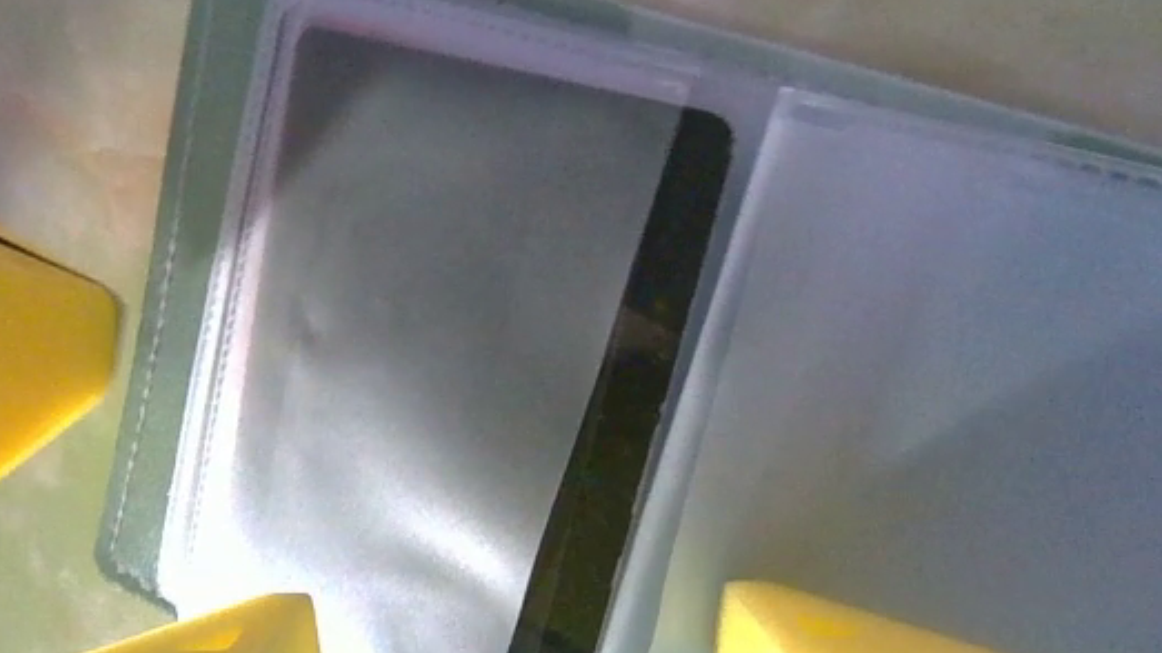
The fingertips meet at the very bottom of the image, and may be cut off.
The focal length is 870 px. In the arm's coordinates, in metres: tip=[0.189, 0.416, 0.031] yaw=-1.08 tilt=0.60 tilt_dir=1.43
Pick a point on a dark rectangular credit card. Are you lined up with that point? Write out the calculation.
Dark rectangular credit card: pixel (612, 420)
Where the gripper would land if lowered vertically: (567, 583)
Offset right in the picture ≈ 0.006 m
Offset up in the picture ≈ 0.020 m
Picture right, in the arm's axes = (cos(yaw), sin(yaw)) = (cos(-1.08), sin(-1.08)) = (0.471, -0.882)
Picture up, in the arm's axes = (-sin(yaw), cos(yaw)) = (0.882, 0.471)
Move = offset right * picture right + offset up * picture up = 0.006 * (0.471, -0.882) + 0.020 * (0.882, 0.471) = (0.020, 0.004) m
Goal = tip + move = (0.189, 0.416) + (0.020, 0.004) = (0.209, 0.420) m
Distance to move = sqrt(0.020^2 + 0.004^2) = 0.02040 m
Lined up (within 0.02 m)? 0.02040 >= 0.02, so no
